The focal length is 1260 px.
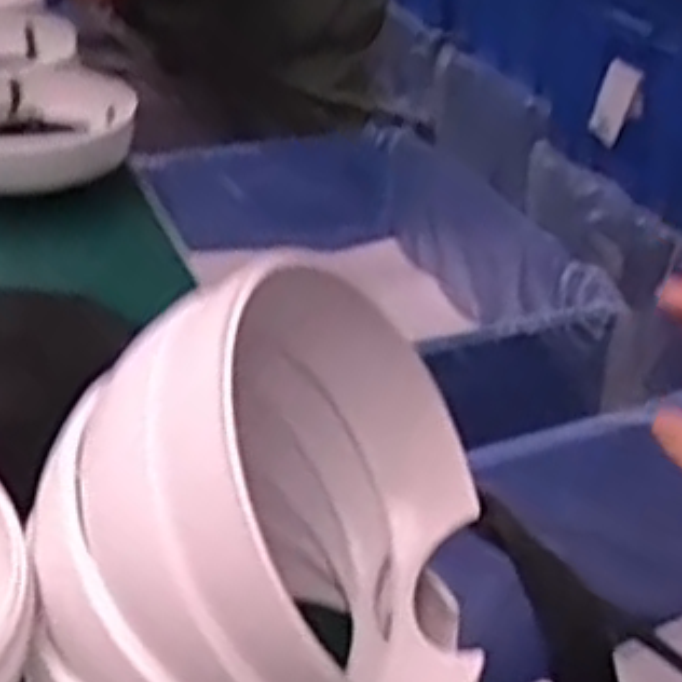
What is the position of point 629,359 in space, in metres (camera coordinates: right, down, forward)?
(0.214, 0.014, 0.926)

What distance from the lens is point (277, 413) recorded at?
360 mm

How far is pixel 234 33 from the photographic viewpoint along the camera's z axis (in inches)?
49.91

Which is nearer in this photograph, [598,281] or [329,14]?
[598,281]

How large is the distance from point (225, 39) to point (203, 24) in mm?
26

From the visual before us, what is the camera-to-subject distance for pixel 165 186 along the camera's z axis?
46.55 inches

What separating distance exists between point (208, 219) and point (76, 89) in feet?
1.645

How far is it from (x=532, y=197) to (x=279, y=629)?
5.504 ft

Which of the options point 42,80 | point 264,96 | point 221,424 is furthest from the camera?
point 264,96

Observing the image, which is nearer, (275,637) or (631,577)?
(275,637)

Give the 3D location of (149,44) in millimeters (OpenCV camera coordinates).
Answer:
(-198, -308, 1323)

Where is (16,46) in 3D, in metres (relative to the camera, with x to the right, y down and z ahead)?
(-0.206, -0.187, 0.812)

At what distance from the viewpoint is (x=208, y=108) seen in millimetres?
1345

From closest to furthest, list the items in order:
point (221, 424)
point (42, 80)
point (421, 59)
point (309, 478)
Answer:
point (221, 424), point (309, 478), point (42, 80), point (421, 59)

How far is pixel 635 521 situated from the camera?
79.6 cm

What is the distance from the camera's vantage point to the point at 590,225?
184.2 centimetres

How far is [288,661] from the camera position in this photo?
0.261 metres

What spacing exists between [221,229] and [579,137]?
88.1 centimetres

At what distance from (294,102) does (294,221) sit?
0.171m

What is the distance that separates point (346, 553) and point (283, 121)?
1.011 m

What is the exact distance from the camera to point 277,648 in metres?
0.260

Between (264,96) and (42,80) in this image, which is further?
(264,96)

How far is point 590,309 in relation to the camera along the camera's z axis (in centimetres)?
91.8
